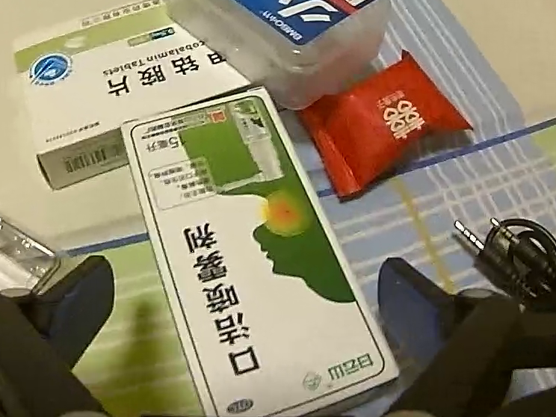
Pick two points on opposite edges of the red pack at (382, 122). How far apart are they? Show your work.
Actual span ≈ 3.3 cm
Edges: (360, 83), (402, 156)
Span in the image = √((402 − 360)² + (156 − 83)²) = 84 px
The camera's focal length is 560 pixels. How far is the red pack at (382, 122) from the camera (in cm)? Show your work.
Distance from the camera = focal length × actual span / span in the image = 560 × 3.3 / 84 = 22.0 cm
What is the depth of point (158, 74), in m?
0.220
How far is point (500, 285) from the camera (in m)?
0.190
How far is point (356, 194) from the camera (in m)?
0.217
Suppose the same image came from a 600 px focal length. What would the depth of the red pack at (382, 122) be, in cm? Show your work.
Distance from the camera = focal length × actual span / span in the image = 600 × 3.3 / 84 = 23.6 cm
